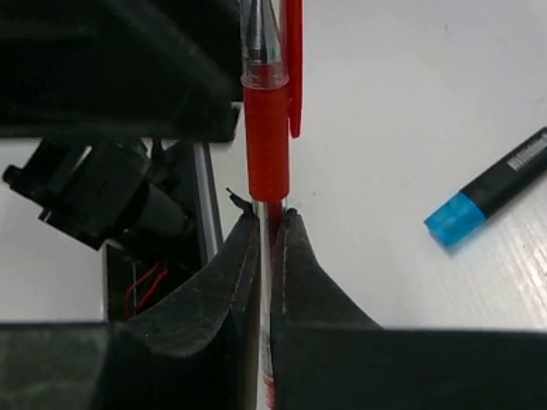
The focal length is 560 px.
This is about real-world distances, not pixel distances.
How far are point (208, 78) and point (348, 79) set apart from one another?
15.47 inches

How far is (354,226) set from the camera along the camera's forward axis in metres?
0.41

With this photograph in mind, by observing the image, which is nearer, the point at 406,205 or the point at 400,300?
the point at 400,300

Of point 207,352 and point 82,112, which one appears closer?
point 207,352

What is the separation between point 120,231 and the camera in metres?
0.44

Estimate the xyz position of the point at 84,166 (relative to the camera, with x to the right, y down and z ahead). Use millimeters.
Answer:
(-131, -27, 387)

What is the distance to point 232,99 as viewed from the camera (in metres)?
0.11

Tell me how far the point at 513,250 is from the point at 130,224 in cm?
27.8

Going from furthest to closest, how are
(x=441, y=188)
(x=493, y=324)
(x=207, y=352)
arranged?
(x=441, y=188), (x=493, y=324), (x=207, y=352)

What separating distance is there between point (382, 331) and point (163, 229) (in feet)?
1.43

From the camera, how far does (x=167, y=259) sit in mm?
477

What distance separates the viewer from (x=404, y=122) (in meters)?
0.43

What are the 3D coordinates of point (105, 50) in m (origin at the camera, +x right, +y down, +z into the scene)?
(-0.035, -0.032, 0.114)

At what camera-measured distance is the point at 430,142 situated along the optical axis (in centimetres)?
41.1

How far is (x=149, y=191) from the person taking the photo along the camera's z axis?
1.463ft

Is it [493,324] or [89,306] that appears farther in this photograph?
[89,306]

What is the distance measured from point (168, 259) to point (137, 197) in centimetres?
6.7

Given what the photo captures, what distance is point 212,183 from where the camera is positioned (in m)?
0.52

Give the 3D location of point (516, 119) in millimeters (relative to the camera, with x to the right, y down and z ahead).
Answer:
(172, -60, 382)

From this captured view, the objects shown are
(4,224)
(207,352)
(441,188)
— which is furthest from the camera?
(4,224)

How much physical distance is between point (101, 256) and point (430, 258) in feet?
1.06

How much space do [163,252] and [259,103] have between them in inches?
14.38

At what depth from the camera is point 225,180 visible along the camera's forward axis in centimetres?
50.8
